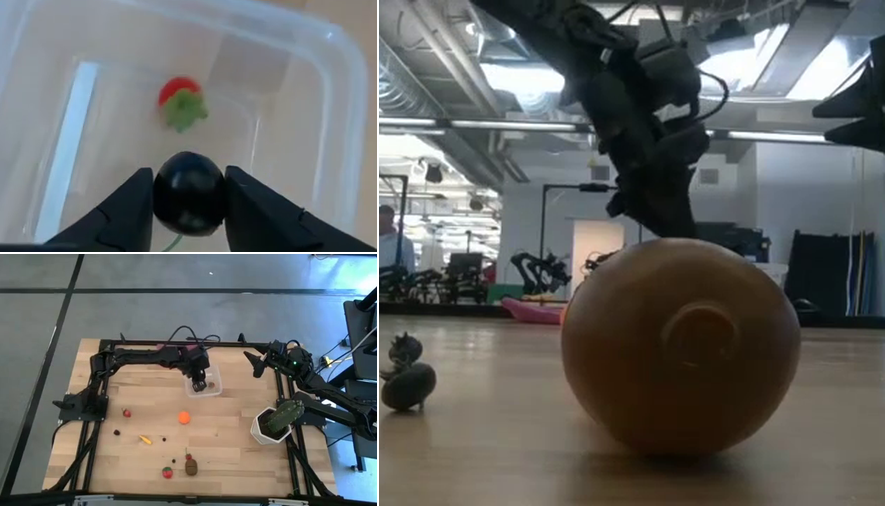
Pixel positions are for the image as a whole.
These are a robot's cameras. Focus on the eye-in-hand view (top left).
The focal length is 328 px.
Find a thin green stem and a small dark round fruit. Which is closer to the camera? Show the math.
Thin green stem: at (170, 248), depth: about 18.9 cm
Small dark round fruit: at (189, 199), depth: about 9.5 cm
Comparison: 9.5 < 18.9
Closer: small dark round fruit
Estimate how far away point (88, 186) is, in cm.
18.9
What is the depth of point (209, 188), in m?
0.10
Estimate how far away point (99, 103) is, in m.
0.20
